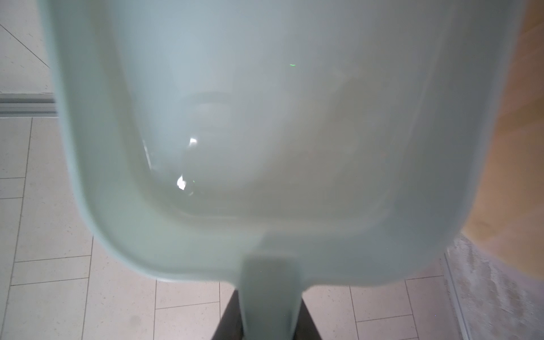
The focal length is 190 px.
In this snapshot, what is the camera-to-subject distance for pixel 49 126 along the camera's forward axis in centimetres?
40.9

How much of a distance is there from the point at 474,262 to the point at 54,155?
811 millimetres

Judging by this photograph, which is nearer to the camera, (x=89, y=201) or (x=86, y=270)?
(x=89, y=201)

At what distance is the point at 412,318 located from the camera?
14.73 inches

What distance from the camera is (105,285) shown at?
355 millimetres

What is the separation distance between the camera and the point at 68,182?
0.39 m

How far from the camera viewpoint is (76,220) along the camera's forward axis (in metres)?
0.37

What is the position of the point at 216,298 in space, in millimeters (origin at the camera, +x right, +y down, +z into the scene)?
(-93, 215, 368)

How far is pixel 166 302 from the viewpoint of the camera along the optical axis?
359 millimetres

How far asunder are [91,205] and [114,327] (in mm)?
417

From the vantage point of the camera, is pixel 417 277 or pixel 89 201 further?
pixel 417 277

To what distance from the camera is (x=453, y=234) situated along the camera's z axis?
0.260 ft

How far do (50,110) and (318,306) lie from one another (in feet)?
2.24

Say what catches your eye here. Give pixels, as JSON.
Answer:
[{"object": "pale blue dustpan", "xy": [265, 132]}]

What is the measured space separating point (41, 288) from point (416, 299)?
0.71m

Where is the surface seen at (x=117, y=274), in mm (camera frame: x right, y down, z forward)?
(-280, 169, 361)

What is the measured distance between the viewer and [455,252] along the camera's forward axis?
0.34m

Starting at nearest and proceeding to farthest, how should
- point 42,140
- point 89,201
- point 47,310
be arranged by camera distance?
point 89,201, point 47,310, point 42,140
